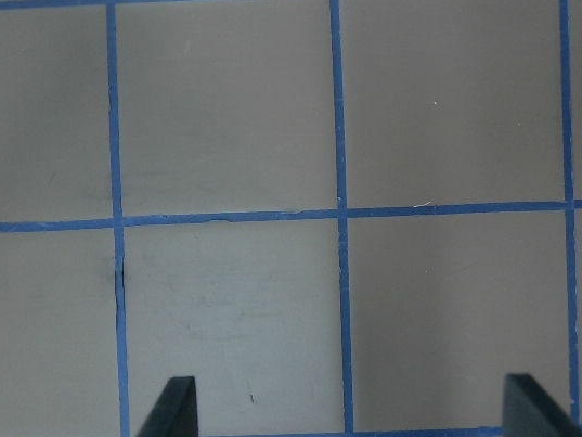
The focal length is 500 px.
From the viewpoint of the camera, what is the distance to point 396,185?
0.53m

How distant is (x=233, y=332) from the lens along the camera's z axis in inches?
21.35

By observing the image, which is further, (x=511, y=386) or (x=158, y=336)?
(x=158, y=336)

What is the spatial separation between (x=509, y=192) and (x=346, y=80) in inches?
8.27

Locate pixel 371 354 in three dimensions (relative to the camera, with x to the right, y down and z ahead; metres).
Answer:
(0.085, 0.144, 0.535)

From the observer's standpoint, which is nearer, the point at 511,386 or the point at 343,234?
the point at 511,386

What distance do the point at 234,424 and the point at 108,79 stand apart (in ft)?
1.29

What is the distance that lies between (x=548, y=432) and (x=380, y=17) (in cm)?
48.7

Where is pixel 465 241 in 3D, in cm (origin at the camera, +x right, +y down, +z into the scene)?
(18.5, 2.4, 52.6)

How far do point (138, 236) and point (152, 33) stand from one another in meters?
0.22

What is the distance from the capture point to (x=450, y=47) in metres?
0.52

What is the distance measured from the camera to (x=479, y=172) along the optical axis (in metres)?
0.52

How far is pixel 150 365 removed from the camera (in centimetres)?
54.8

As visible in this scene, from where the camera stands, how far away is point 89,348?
551mm

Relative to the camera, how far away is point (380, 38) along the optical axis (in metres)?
0.53

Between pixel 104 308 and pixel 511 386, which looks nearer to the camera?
pixel 511 386

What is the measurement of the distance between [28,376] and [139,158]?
0.26 meters

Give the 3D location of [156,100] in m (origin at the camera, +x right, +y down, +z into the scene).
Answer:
(-0.144, -0.127, 0.540)

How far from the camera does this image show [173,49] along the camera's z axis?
0.54 m

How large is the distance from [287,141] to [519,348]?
0.33 m

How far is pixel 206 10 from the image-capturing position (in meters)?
0.53
